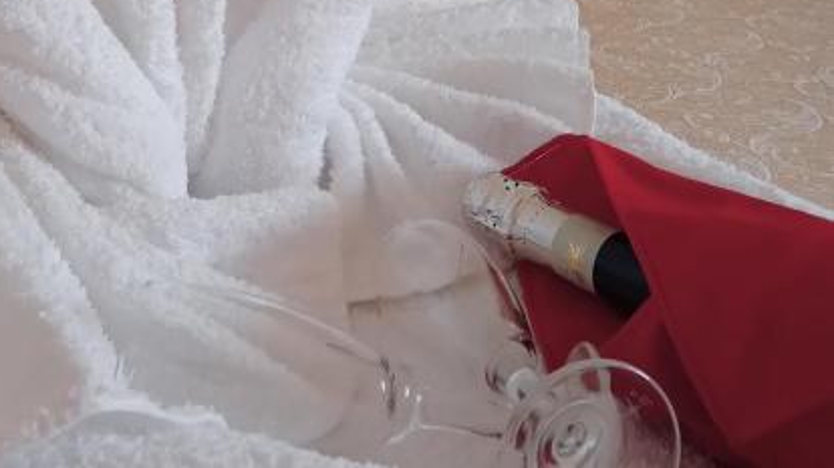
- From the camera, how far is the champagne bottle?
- approximately 94.8cm
